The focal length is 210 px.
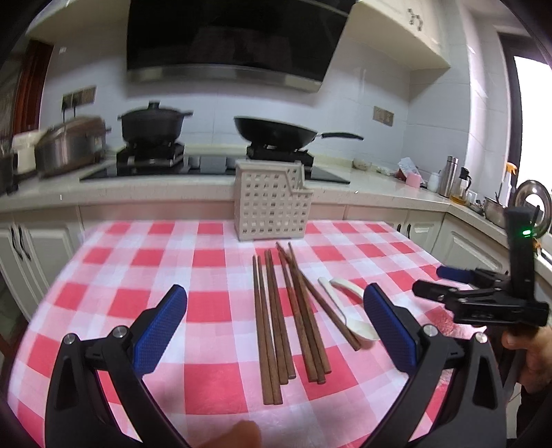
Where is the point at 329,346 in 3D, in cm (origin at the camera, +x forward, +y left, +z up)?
(21.1, -6.3, -13.7)

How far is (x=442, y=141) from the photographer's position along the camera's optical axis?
89.0cm

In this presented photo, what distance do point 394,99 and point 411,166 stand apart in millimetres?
475

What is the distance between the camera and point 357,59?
2.901 feet

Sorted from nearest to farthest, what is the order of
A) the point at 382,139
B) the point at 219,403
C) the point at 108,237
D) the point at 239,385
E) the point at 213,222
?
the point at 219,403
the point at 239,385
the point at 108,237
the point at 213,222
the point at 382,139

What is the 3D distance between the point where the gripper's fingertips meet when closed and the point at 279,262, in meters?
0.237

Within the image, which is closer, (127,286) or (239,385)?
(239,385)

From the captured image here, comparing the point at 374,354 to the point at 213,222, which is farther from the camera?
the point at 213,222

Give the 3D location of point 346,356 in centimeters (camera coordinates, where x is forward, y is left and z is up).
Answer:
(19.7, -8.0, -14.6)

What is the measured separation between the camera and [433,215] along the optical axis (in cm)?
73.2

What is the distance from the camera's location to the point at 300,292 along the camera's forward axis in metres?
0.293

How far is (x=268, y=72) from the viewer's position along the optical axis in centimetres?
75.6

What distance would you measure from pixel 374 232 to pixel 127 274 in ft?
1.886

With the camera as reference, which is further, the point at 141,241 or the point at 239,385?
the point at 141,241

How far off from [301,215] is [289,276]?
0.145 metres

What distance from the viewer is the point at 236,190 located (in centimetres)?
41.7

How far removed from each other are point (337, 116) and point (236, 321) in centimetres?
113.8

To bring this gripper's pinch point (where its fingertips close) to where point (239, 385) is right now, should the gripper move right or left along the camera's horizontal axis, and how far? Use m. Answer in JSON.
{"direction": "left", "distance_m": 0.033}

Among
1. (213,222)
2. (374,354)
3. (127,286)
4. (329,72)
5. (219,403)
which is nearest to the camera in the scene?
(219,403)

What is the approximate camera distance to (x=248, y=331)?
224 millimetres

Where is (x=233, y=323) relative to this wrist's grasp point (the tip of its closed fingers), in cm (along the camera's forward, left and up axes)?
(10.1, 4.9, -8.0)

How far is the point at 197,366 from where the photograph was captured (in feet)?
0.555

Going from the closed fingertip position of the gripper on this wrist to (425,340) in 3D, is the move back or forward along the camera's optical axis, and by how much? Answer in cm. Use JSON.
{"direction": "back", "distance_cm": 7.1}

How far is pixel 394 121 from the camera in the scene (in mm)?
1112

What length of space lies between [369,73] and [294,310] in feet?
4.409

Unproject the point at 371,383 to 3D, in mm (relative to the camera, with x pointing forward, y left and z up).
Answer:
(162, -101, -164)

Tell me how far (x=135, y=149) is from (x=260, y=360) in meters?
0.690
